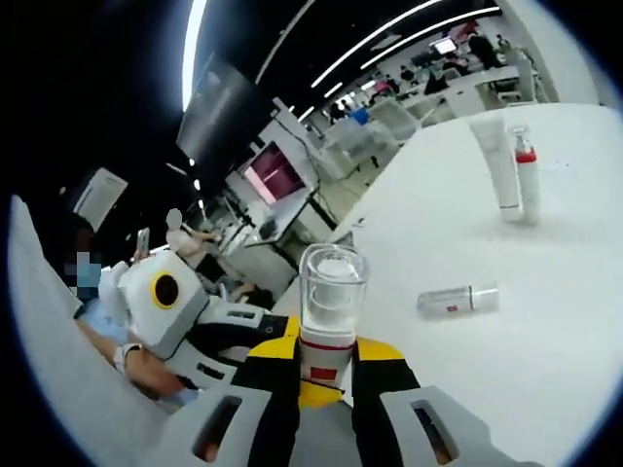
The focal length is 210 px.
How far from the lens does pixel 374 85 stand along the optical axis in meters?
3.95

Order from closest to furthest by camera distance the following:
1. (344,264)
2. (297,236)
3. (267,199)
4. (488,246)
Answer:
1. (344,264)
2. (488,246)
3. (267,199)
4. (297,236)

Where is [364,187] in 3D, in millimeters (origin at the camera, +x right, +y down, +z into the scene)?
(557, -795, 2766)

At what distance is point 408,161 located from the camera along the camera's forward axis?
72.7 centimetres

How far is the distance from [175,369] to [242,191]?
16.702ft

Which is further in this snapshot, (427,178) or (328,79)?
(328,79)

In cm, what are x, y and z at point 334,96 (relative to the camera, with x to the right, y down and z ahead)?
(24.8, -380.6, 431.5)

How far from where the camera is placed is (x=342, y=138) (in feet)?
8.57

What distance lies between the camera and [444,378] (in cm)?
18.4

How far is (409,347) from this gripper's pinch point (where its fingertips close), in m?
0.19

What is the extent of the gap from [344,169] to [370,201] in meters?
3.07

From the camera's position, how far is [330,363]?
92 mm

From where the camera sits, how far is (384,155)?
234.8 cm

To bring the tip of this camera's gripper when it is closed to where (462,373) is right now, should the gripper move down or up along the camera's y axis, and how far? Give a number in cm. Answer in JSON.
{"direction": "down", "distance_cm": 10.3}

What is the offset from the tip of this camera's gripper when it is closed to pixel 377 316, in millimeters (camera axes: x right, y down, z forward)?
(80, 71, 208)

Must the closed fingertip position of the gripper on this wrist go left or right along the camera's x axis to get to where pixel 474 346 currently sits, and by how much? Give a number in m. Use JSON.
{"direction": "right", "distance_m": 0.180}

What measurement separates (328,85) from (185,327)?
18.860 feet

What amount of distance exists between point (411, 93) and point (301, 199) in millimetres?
2946

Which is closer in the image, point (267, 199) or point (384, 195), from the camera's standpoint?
point (384, 195)

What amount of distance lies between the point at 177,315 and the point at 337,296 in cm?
12.2

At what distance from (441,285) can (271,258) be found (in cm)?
170.4

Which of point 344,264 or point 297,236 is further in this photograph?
point 297,236

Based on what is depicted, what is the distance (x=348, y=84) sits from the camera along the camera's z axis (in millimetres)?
4055

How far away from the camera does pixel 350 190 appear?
10.015 feet

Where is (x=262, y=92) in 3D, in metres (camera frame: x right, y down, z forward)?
(-0.183, -0.444, 0.462)

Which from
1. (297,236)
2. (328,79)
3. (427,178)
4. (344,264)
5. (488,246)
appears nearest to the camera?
(344,264)

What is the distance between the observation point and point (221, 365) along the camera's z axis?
0.357 feet
